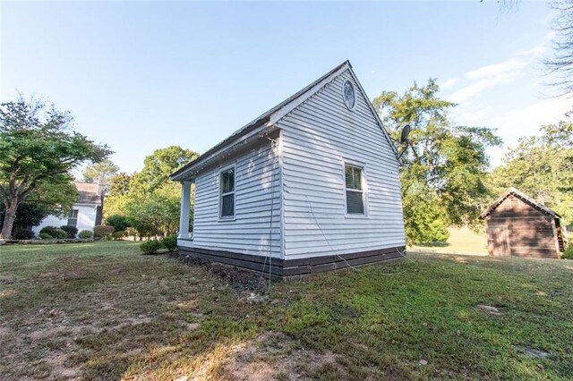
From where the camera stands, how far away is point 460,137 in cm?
1873

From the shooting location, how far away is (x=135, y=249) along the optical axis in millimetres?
11531

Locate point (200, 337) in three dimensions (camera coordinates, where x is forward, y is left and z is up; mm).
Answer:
(2842, 943, -1625)

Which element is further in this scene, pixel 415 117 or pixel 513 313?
pixel 415 117

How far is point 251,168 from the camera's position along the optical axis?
20.9 feet

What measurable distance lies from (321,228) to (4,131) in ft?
64.9

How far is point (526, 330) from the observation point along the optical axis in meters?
3.08

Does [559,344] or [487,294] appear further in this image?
[487,294]

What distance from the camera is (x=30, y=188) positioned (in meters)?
16.8

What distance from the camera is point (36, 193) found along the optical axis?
19031mm

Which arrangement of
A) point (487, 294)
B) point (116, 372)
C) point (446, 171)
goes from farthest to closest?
point (446, 171) > point (487, 294) > point (116, 372)

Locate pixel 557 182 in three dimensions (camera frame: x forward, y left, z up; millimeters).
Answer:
(23344, -24548, 690)

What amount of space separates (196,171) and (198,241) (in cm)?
238

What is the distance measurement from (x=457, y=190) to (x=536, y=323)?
18505mm

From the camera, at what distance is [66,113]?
18625mm

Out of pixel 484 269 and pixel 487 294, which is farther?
pixel 484 269

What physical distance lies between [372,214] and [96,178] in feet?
183

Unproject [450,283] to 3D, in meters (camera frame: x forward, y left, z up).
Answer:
(5.21, -3.32, -1.87)

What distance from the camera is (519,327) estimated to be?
3148 millimetres

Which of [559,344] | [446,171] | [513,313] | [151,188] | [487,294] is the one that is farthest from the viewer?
[151,188]

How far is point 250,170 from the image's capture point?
6391mm

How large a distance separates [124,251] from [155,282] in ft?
20.6

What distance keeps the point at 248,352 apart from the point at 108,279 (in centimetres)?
459
